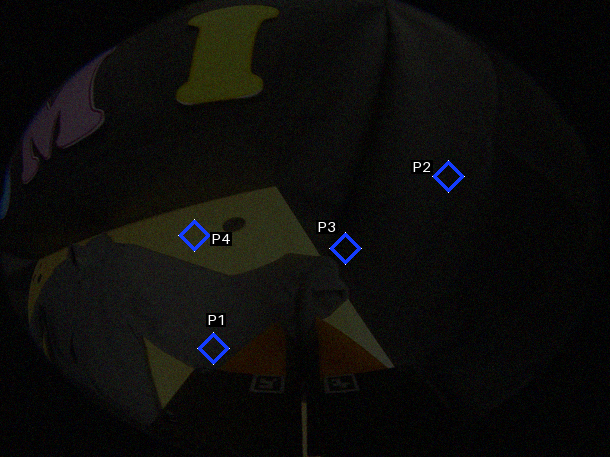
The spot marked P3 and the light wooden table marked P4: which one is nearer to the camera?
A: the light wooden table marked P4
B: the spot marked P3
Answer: A
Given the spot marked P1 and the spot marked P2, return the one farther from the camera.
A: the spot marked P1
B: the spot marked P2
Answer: B
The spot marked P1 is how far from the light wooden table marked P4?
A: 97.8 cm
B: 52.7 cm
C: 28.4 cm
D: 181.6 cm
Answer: C
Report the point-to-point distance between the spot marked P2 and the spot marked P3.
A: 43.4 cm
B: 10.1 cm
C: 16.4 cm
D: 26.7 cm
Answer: A
